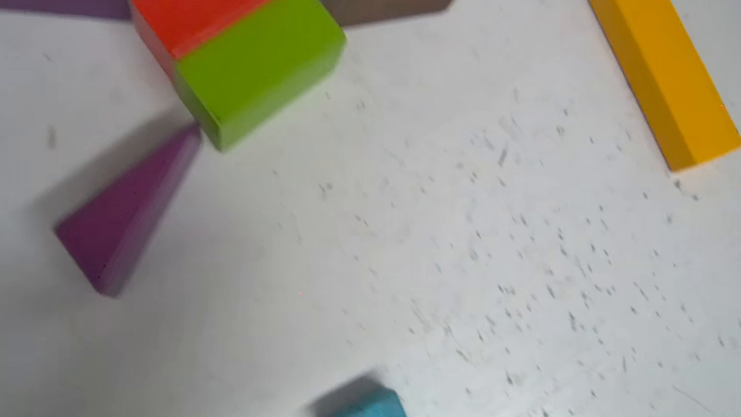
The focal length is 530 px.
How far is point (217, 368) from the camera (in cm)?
19.5
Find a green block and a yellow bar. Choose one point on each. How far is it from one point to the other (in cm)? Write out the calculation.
Green block: pixel (275, 53), depth ≈ 19.8 cm
Yellow bar: pixel (667, 76), depth ≈ 24.2 cm
Difference in the image plane ≈ 17.7 cm
Depth difference = 24.2 - 19.8 = 4.4 cm
Distance = √(difference in the image plane² + depth difference²) = √(17.7² + 4.4²) = 18.2 cm
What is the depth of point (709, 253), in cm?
24.0
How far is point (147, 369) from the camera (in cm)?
19.1
